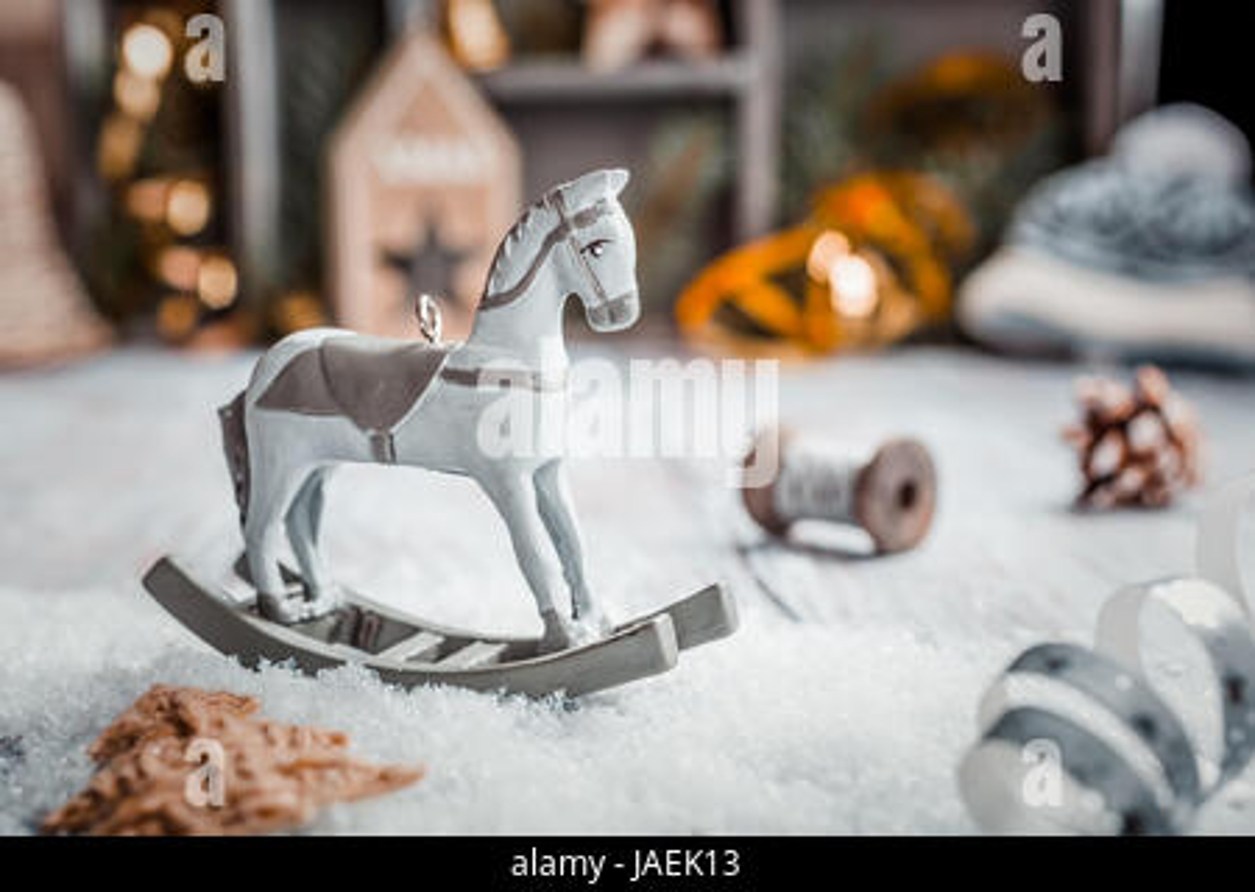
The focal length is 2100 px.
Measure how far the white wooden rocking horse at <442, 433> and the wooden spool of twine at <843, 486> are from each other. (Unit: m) Roughly 0.142 m
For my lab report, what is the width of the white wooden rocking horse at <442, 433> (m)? Roughly 0.104 m
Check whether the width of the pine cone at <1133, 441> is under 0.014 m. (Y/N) N
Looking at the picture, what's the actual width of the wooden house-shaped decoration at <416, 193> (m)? Roughly 0.075 m
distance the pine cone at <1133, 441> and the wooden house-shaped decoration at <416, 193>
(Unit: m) Roughly 0.373 m
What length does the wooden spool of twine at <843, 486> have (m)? Roughly 0.045 m
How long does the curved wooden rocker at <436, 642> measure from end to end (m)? Roughly 0.107 m
